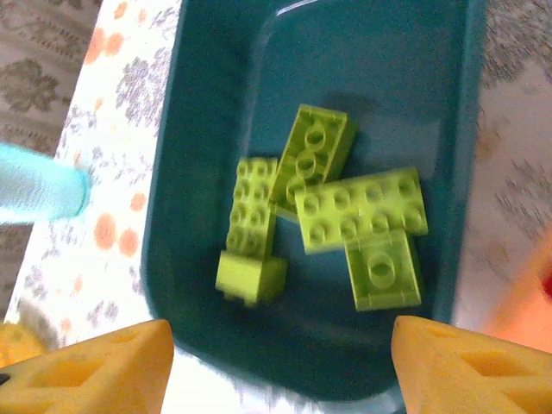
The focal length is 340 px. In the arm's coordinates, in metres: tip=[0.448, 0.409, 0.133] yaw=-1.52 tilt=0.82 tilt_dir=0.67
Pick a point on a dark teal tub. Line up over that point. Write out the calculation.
Dark teal tub: at (393, 64)
Spot straight below the gripper: (373, 307)
Offset right in the picture ≈ 0.018 m
Offset up in the picture ≈ 0.135 m
Picture right, in the arm's axes = (cos(yaw), sin(yaw)) = (cos(-1.52), sin(-1.52)) = (0.051, -0.999)
Picture up, in the arm's axes = (-sin(yaw), cos(yaw)) = (0.999, 0.051)
Move = offset right × picture right + offset up × picture up = 0.018 × (0.051, -0.999) + 0.135 × (0.999, 0.051) = (0.136, -0.011) m
Target = tip + move = (0.448, 0.409) + (0.136, -0.011) = (0.584, 0.398) m
Distance to move = √(0.136² + (-0.011)²) = 0.136 m
Lined up already (within 0.02 m)? 0.136 ≥ 0.02, so no
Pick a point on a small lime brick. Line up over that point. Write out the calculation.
Small lime brick: at (382, 262)
Spot straight below the gripper: (373, 307)
Offset right in the picture ≈ 0.006 m
Offset up in the picture ≈ 0.021 m
Picture right, in the arm's axes = (cos(yaw), sin(yaw)) = (cos(-1.52), sin(-1.52)) = (0.051, -0.999)
Picture up, in the arm's axes = (-sin(yaw), cos(yaw)) = (0.999, 0.051)
Move = offset right × picture right + offset up × picture up = 0.006 × (0.051, -0.999) + 0.021 × (0.999, 0.051) = (0.021, -0.005) m
Target = tip + move = (0.448, 0.409) + (0.021, -0.005) = (0.469, 0.404) m
Distance to move = √(0.021² + (-0.005)²) = 0.022 m
Lined up already (within 0.02 m)? 0.022 ≥ 0.02, so no
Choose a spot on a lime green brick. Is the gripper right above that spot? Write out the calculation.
Lime green brick: at (319, 144)
Spot straight below the gripper: (373, 307)
Offset right in the picture ≈ -0.025 m
Offset up in the picture ≈ 0.090 m
Picture right, in the arm's axes = (cos(yaw), sin(yaw)) = (cos(-1.52), sin(-1.52)) = (0.051, -0.999)
Picture up, in the arm's axes = (-sin(yaw), cos(yaw)) = (0.999, 0.051)
Move = offset right × picture right + offset up × picture up = -0.025 × (0.051, -0.999) + 0.090 × (0.999, 0.051) = (0.089, 0.030) m
Target = tip + move = (0.448, 0.409) + (0.089, 0.030) = (0.537, 0.439) m
Distance to move = √(0.089² + 0.030²) = 0.094 m
Lined up (within 0.02 m)? 0.094 ≥ 0.02, so no
